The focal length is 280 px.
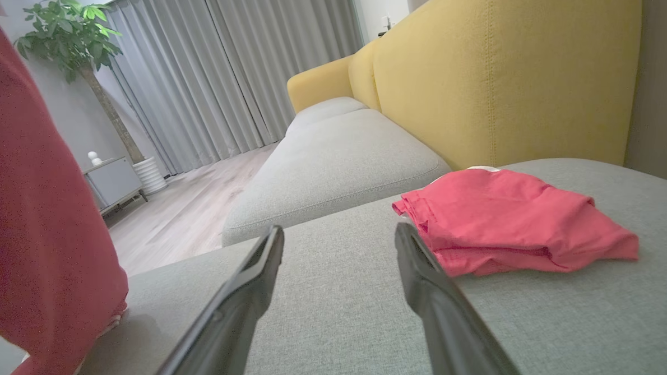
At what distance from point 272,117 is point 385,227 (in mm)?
3474

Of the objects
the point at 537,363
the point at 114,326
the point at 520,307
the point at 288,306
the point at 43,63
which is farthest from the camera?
the point at 43,63

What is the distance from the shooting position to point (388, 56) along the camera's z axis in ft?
3.644

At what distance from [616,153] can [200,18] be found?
12.529 ft

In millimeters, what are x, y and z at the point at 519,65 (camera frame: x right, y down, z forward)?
(314, -206, 474)

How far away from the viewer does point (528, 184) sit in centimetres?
28.9

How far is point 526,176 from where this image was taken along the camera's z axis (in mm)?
301

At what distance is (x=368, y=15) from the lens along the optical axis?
2.617 m

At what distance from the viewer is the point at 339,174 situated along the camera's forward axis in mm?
644

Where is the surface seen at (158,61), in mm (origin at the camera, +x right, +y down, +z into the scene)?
(-2050, -1467, 3323)

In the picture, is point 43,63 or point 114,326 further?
point 43,63

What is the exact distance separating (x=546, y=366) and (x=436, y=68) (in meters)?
0.645

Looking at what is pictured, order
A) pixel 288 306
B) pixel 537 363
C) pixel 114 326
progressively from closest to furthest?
1. pixel 537 363
2. pixel 288 306
3. pixel 114 326

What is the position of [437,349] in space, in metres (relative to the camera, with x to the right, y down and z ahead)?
(0.027, 0.042, 0.068)

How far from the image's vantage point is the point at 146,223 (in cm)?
207.0

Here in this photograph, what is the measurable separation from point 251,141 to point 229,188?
154.7 centimetres

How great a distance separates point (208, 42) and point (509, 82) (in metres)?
3.604

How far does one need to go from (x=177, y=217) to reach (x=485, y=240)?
217.8cm

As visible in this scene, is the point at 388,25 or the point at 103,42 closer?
the point at 388,25

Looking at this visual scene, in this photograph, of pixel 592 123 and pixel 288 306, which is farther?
pixel 592 123

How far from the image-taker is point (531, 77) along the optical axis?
0.478 metres

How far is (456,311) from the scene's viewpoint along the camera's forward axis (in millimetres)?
70

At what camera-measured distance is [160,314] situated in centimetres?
30.4
